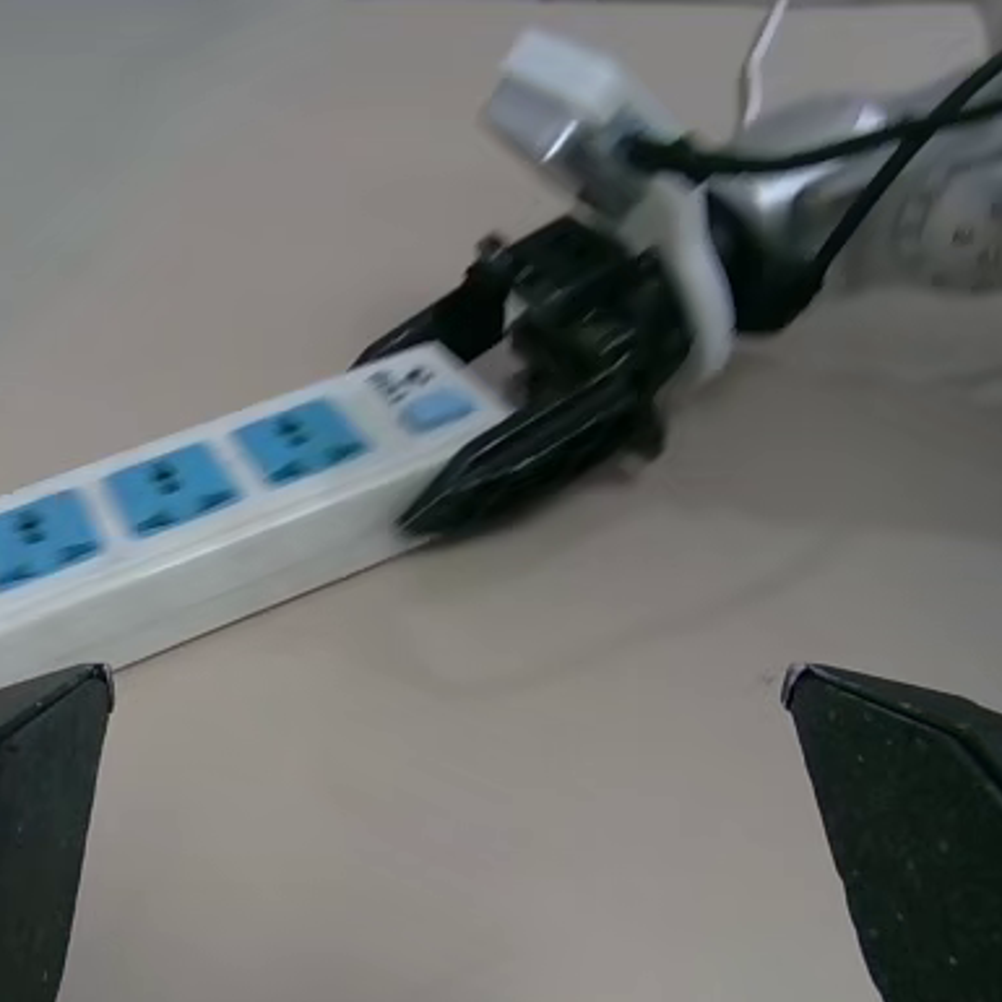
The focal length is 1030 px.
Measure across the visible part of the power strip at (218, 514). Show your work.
Actual span ≈ 6.0 cm
Endpoints: (190, 434), (254, 613)
Apparent span = √((254 − 190)² + (613 − 434)²) = 190 px
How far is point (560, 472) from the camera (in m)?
0.312
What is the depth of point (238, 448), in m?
0.307
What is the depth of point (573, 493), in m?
0.335
